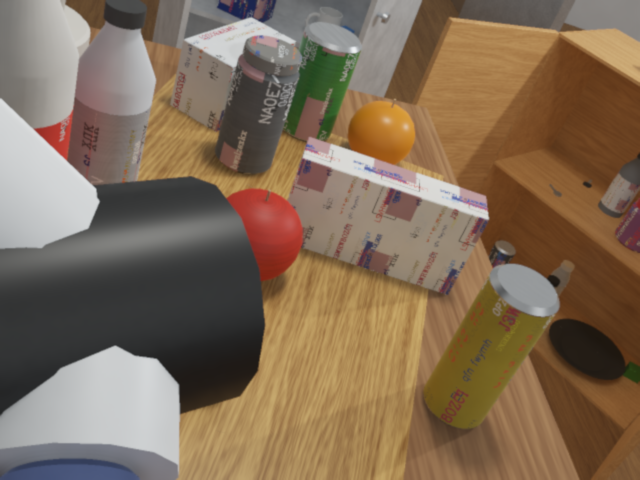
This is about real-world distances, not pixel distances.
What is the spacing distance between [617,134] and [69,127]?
5.033 ft

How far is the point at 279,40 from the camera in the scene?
0.735 m

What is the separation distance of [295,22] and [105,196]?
1.998 metres

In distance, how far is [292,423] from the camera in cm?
54.1

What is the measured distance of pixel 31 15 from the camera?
0.434 m

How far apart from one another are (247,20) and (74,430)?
0.705 metres

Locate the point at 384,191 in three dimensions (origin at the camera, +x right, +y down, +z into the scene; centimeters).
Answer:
(5.7, -4.3, 65.9)

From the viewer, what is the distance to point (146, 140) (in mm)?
768

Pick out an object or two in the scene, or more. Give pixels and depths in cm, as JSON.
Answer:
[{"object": "box", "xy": [385, 216], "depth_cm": 67.4}, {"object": "jar", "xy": [258, 104], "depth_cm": 71.9}]

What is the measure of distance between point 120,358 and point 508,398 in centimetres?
43.6

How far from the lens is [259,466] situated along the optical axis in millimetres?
504

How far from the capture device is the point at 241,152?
29.59 inches

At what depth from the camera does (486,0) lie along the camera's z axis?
9.223 ft

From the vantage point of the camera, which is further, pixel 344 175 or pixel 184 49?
pixel 184 49

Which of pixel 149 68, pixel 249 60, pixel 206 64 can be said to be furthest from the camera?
pixel 206 64

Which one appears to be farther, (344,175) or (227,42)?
(227,42)

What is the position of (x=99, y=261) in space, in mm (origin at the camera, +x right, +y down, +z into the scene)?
(-82, 8, 277)

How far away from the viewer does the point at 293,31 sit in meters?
2.143
